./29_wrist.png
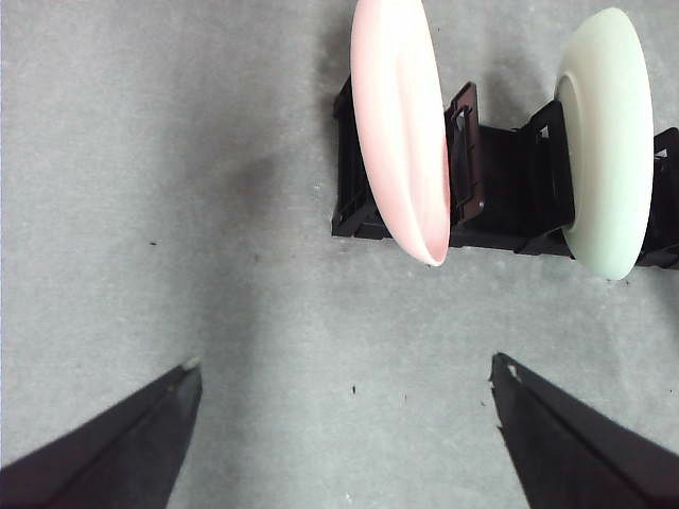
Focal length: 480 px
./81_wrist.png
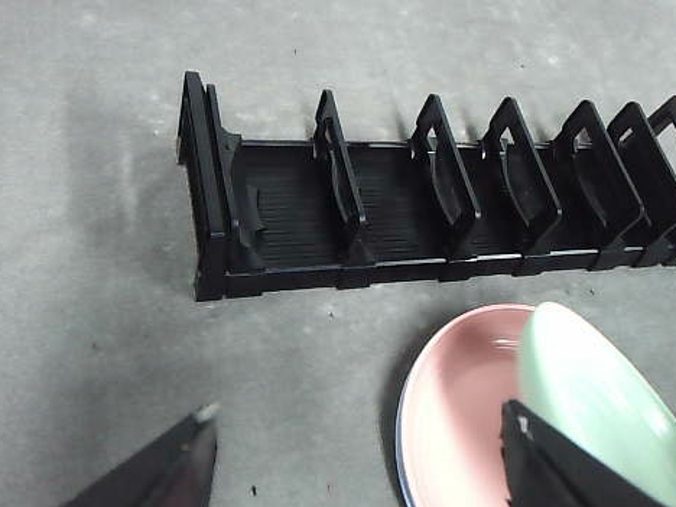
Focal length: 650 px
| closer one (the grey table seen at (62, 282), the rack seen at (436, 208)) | the grey table |
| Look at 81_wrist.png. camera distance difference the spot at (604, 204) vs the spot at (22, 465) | 16.2 cm |
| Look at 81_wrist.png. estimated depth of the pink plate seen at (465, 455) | 40.0 cm |
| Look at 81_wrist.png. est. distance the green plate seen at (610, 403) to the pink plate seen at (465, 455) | 9.2 cm |
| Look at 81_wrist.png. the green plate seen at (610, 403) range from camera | 38.9 cm |
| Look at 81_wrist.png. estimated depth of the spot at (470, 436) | 40.8 cm |
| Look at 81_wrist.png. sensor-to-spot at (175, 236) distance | 43.4 cm |
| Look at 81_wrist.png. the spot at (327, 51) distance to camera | 56.3 cm |
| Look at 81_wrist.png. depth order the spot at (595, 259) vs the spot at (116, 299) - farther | the spot at (595, 259) |
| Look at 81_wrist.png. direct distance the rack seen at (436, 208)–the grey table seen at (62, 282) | 25.5 cm |
